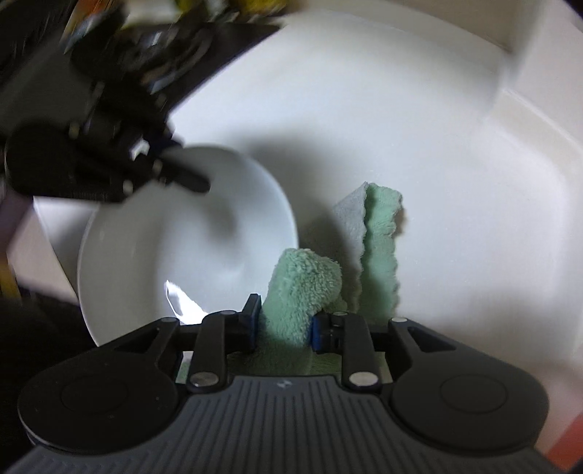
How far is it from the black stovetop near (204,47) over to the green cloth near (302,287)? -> 0.464 meters
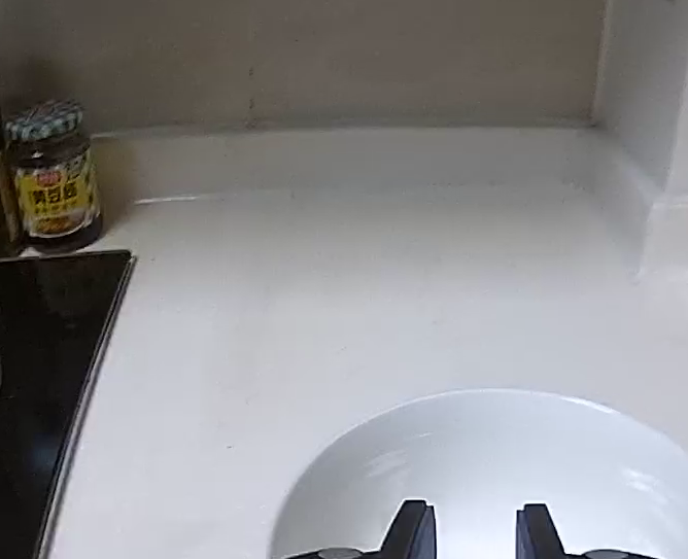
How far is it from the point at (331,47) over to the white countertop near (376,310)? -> 0.214 meters
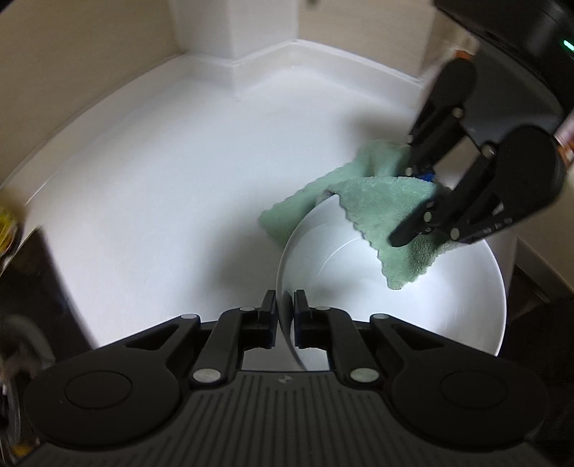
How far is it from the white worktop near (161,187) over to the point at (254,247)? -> 0.134 meters
